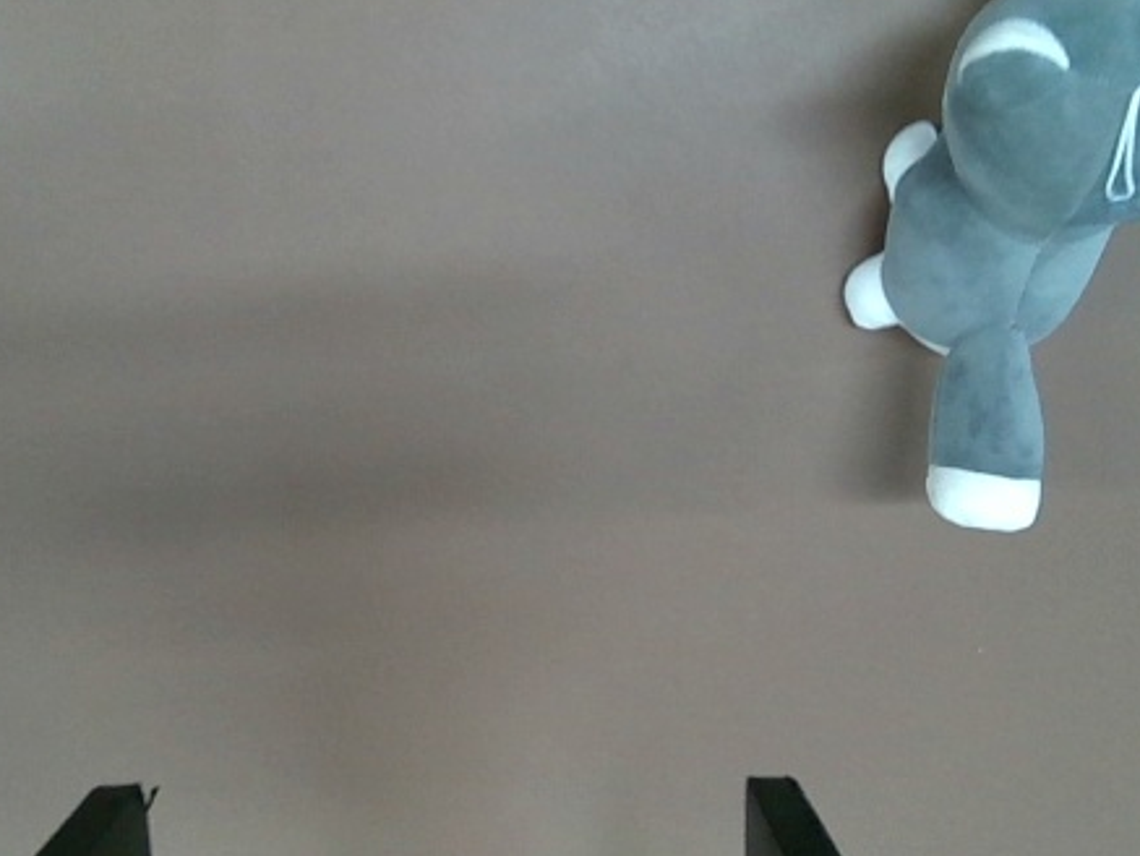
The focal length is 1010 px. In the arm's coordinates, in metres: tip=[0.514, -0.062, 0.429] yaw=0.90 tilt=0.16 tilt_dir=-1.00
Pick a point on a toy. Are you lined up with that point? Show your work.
Toy: at (1102, 82)
Going straight down, the gripper lands at: (527, 332)
Error right in the image ≈ 0.232 m
Error up in the image ≈ 0.126 m
Image right, in the arm's axes = (cos(yaw), sin(yaw)) = (cos(0.90), sin(0.90)) = (0.622, 0.783)
Image up, in the arm's axes = (-sin(yaw), cos(yaw)) = (-0.783, 0.622)
Move = error right * image right + error up * image up = 0.232 * (0.622, 0.783) + 0.126 * (-0.783, 0.622) = (0.046, 0.260) m
Target = tip + move = (0.514, -0.062) + (0.046, 0.260) = (0.560, 0.198) m
Length of the move = sqrt(0.046^2 + 0.260^2) = 0.264 m
Lined up (within 0.02 m)? 0.264 >= 0.02, so no
